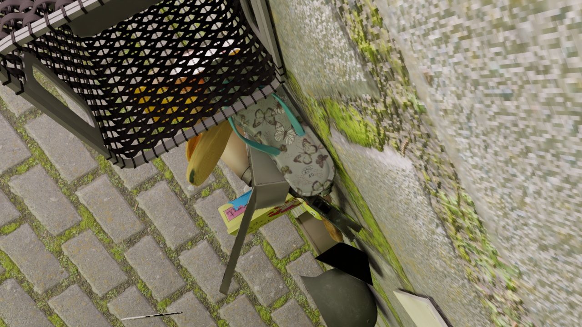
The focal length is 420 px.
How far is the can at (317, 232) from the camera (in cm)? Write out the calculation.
Endpoints: (295, 209), (322, 252)
Real size ≈ 13.4 cm
Apparent size = sqrt((322 - 295)^2 + (252 - 209)^2) = 51 px
Depth = focal length * real size / apparent size = 420 * 13.4 / 51 = 110.4 cm
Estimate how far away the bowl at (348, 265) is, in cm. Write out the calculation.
Endpoints: (315, 257), (372, 284)
Real size ≈ 12.5 cm
Apparent size = sqrt((372 - 315)^2 + (284 - 257)^2) = 63 px
Depth = focal length * real size / apparent size = 420 * 12.5 / 63 = 83.3 cm
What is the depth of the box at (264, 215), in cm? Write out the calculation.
Endpoints: (227, 233), (293, 196)
Real size ≈ 19.0 cm
Apparent size = sqrt((293 - 227)^2 + (233 - 196)^2) = 76 px
Depth = focal length * real size / apparent size = 420 * 19.0 / 76 = 105.0 cm
